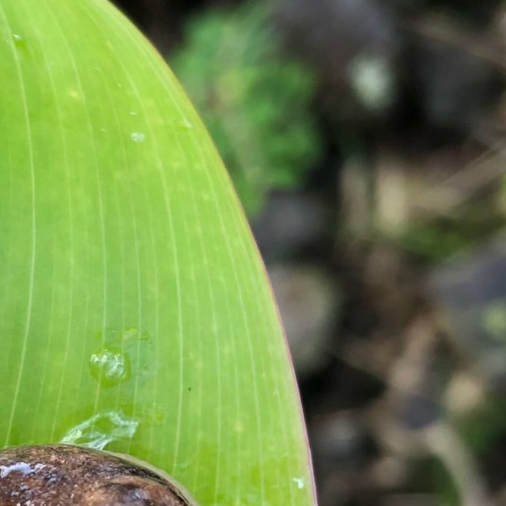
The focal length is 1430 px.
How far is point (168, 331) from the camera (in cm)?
12.6
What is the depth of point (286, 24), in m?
0.179
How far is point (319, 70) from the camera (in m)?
0.180
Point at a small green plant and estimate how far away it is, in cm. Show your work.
Location: (252, 97)
Opposite edges: (219, 11), (286, 186)
Apparent size = sqrt((286 - 219)^2 + (186 - 11)^2) = 187 px
Physical size: about 2.3 cm
Distance = focal length * physical size / apparent size = 1430 * 2.3 / 187 = 17.6 cm
